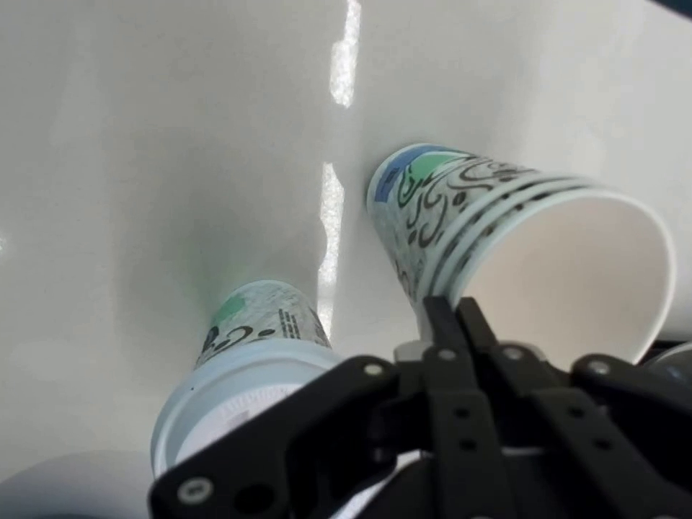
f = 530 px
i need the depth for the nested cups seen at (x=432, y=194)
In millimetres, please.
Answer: 203 mm
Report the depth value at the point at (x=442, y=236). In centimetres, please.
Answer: 17.8 cm
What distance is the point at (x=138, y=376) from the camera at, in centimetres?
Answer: 31.8 cm
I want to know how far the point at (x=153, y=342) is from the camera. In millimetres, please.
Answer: 310 mm
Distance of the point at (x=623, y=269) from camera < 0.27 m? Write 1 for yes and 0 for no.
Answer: 1
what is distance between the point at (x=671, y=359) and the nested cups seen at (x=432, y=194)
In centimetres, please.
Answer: 24.6 cm
